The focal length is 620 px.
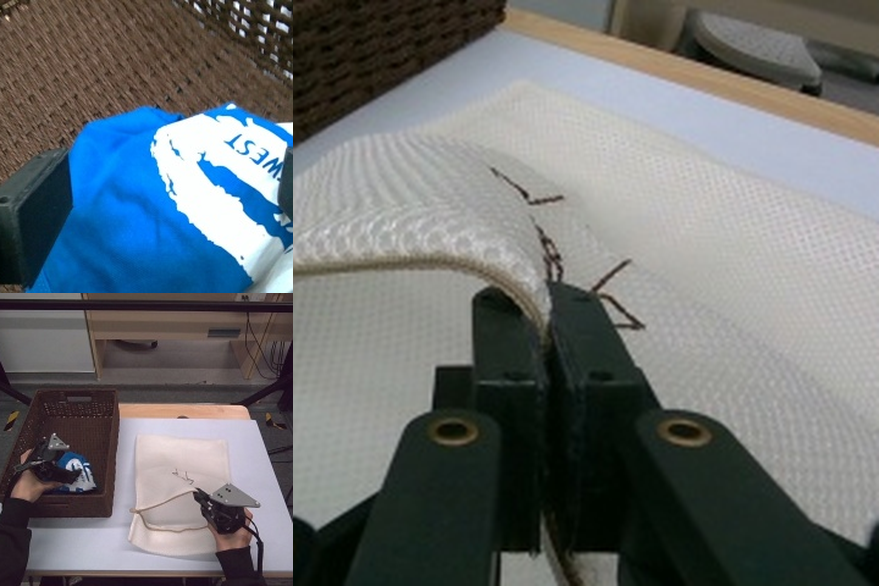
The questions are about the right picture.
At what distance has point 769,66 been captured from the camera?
5.635 ft

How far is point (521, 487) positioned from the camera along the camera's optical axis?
7.9 cm

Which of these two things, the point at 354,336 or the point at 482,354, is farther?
the point at 354,336

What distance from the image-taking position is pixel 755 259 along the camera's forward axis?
29.8cm

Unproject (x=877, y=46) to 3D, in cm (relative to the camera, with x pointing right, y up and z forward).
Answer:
(54.9, 47.3, 129.6)

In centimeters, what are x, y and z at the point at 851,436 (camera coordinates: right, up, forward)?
(8.5, -4.7, 21.9)

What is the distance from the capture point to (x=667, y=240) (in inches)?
11.74

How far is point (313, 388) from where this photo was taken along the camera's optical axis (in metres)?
0.207

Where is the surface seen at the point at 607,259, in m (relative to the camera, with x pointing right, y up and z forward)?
(0.008, 0.014, 0.275)

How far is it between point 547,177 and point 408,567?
0.283 m

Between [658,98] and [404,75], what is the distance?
0.161 meters

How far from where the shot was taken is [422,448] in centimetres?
6.6

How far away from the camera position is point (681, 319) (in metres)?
0.256

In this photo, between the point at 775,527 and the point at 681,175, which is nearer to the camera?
the point at 775,527

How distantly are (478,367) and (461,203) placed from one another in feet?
0.170

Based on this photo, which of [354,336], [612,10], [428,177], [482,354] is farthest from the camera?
[612,10]

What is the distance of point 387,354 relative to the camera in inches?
8.76

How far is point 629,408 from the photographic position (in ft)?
0.260

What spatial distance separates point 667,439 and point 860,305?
239mm

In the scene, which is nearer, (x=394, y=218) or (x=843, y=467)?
(x=394, y=218)

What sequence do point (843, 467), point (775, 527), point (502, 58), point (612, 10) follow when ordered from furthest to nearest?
point (612, 10) > point (502, 58) > point (843, 467) > point (775, 527)

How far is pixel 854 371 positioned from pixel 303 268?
0.218m

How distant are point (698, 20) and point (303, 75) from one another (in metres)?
1.686
